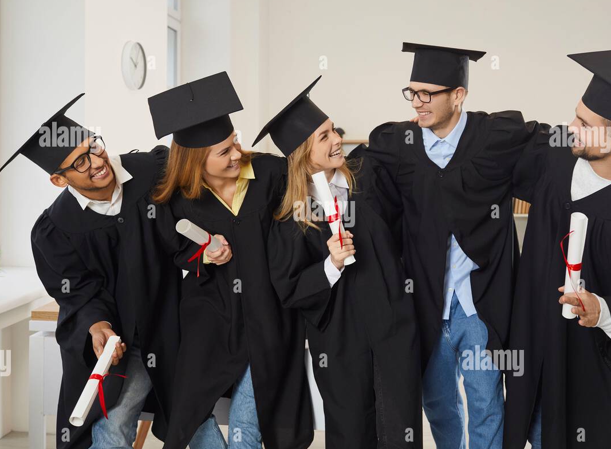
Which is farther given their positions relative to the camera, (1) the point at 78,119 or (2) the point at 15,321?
(1) the point at 78,119

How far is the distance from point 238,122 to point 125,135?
2.71 m

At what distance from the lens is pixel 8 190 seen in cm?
396

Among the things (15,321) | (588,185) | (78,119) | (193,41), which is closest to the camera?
(588,185)

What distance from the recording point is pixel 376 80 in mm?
8270

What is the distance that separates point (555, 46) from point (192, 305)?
6961 mm

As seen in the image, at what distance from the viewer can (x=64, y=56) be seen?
12.9ft

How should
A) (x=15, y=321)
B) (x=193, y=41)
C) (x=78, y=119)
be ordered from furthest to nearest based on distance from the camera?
(x=193, y=41), (x=78, y=119), (x=15, y=321)

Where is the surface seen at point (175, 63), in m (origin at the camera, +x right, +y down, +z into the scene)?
(-1.35, -1.67, 6.95)

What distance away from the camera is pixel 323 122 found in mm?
2312

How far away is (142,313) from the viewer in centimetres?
237

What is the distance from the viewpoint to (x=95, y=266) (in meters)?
2.41

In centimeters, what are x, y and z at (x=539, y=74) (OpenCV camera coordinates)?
(284, -182, 800)

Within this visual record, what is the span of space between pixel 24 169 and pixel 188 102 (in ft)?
6.83

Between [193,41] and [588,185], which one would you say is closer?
[588,185]

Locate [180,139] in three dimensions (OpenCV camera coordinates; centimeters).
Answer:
(-43, -29, 230)

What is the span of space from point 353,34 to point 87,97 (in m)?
4.98

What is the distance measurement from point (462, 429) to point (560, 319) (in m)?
0.59

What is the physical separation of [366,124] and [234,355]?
6.28m

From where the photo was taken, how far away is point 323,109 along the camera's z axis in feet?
27.4

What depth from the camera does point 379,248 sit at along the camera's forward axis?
233cm

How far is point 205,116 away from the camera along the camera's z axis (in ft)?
7.41
